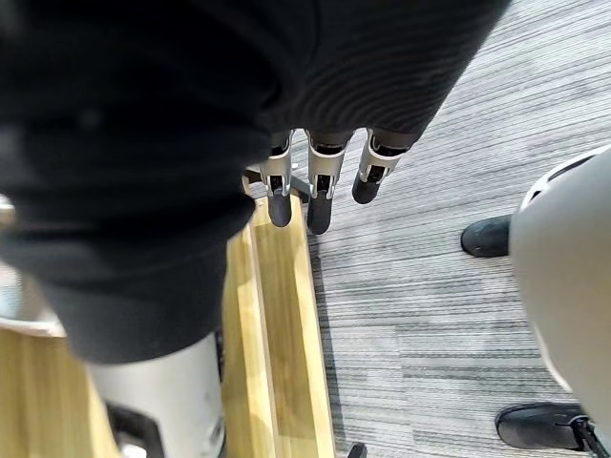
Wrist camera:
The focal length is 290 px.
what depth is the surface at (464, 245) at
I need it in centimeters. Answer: ~49.0 centimeters
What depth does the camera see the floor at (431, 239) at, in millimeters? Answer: ~524 millimeters
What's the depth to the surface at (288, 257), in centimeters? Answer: ~54.1 centimeters
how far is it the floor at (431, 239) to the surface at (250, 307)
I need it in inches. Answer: ~13.8 inches
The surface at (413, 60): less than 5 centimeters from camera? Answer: no
